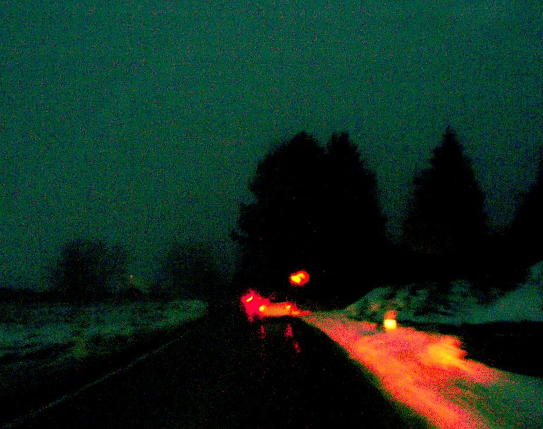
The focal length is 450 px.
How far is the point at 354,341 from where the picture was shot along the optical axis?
10.6m

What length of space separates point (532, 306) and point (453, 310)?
8695mm

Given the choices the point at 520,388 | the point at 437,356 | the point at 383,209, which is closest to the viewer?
the point at 520,388

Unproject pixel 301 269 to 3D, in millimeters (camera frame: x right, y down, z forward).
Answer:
(2248, 3822, 31509)

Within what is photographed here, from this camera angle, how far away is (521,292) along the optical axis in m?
12.4

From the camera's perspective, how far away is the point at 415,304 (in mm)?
19680

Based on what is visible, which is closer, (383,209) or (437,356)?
(437,356)

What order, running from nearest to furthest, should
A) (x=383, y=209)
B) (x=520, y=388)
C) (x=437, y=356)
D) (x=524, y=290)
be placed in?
1. (x=520, y=388)
2. (x=437, y=356)
3. (x=383, y=209)
4. (x=524, y=290)

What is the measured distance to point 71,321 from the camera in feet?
31.5

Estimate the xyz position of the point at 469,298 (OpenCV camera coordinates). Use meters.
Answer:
(9.65, 4.00, 21.26)

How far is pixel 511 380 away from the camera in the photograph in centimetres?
654

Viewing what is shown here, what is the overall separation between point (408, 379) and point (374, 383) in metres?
0.68

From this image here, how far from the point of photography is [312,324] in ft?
62.4

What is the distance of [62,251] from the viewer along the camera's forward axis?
9.66 metres

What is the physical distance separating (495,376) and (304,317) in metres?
16.0

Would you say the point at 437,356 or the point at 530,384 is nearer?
the point at 530,384

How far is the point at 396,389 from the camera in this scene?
6183 millimetres

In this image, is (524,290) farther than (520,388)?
Yes

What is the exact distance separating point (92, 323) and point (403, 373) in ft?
21.6

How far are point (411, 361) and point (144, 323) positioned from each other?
15314 millimetres

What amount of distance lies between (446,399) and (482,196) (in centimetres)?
2476

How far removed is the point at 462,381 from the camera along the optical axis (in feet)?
20.4

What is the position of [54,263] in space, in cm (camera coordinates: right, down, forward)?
(-444, 105, 953)
